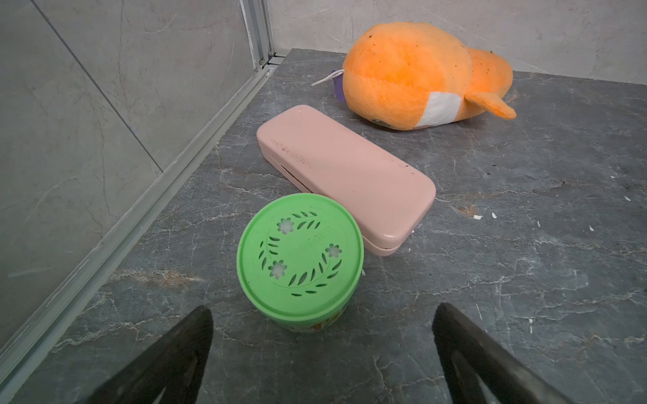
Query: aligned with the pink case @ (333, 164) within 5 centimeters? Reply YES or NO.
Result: YES.
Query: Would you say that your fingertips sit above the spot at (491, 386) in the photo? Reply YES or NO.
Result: YES.
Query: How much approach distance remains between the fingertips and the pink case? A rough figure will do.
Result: About 12 centimeters.
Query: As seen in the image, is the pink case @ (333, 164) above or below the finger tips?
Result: Above.
